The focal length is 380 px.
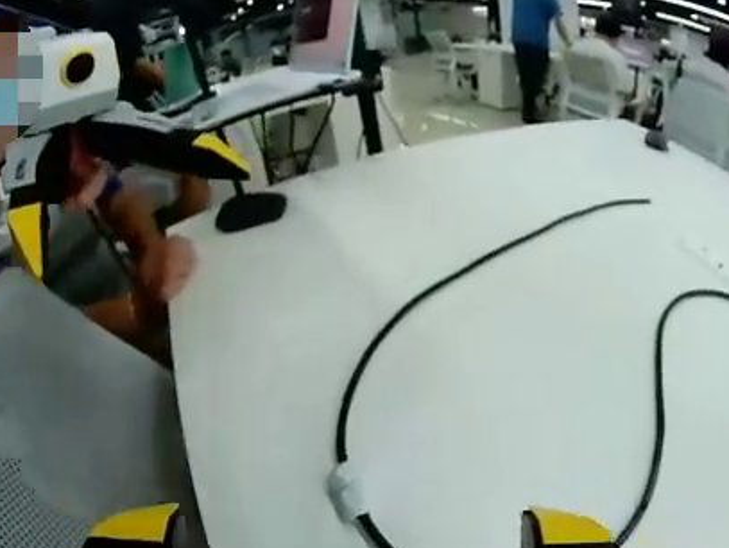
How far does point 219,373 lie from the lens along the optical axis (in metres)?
0.285

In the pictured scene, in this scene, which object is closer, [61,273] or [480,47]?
[61,273]

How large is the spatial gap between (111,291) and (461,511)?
2.159ft

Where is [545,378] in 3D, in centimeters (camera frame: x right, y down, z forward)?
(13.3, 7.2, 24.6)

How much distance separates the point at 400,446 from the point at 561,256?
266 mm

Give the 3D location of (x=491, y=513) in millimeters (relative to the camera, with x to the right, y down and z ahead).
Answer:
(75, 132, 175)

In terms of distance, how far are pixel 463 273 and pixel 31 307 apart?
1.233ft

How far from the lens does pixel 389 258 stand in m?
0.385

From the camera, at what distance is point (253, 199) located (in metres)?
0.503

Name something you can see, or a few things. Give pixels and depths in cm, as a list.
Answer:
- gland (344, 496): 18.2 cm

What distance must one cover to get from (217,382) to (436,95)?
4910 mm

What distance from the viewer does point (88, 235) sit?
0.539 metres

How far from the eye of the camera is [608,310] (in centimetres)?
29.2

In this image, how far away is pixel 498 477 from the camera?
0.192m

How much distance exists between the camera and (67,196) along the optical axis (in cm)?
21.0

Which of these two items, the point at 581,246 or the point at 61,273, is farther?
the point at 61,273

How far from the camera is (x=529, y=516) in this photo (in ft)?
0.281
